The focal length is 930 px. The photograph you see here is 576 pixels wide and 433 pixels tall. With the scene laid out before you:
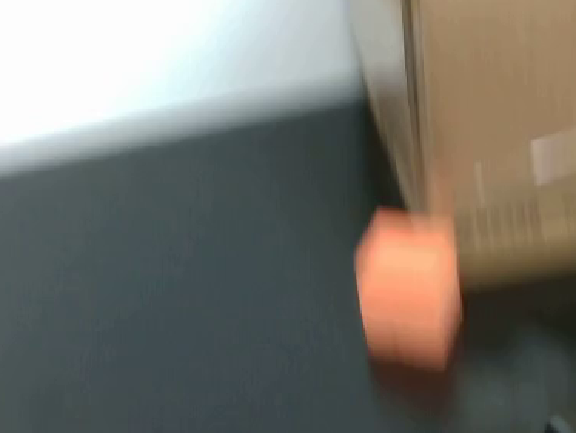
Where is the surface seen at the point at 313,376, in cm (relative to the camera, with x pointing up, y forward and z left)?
(-7.2, 41.5, -1.1)

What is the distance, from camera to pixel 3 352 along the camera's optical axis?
460 millimetres

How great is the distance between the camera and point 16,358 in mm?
454

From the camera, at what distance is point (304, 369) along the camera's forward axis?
16.51 inches

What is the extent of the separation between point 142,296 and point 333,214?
0.376ft

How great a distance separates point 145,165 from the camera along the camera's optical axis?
1.917 ft

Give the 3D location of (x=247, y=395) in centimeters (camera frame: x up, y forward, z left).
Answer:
(-8.0, 41.1, 1.8)

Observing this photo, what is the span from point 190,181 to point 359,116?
0.380 feet

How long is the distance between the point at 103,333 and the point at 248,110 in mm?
220

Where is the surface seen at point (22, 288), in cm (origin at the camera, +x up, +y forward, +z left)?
(-3.9, 50.1, 14.5)

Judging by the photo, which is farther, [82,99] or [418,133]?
[82,99]

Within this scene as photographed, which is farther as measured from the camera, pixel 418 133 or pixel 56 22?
pixel 56 22

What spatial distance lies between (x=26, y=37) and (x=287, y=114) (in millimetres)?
172

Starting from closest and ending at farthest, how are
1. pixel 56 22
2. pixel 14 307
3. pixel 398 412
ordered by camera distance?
pixel 398 412 < pixel 14 307 < pixel 56 22

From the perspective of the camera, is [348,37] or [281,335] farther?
[348,37]

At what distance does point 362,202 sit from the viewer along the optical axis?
51.8 cm

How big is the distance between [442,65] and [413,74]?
1.5 centimetres

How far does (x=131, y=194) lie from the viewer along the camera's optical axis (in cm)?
55.9

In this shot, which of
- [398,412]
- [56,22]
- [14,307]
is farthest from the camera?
[56,22]

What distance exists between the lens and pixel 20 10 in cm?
57.5

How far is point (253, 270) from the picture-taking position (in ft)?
1.58

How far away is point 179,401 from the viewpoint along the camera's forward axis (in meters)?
0.41

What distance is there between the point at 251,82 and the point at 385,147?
0.390 feet
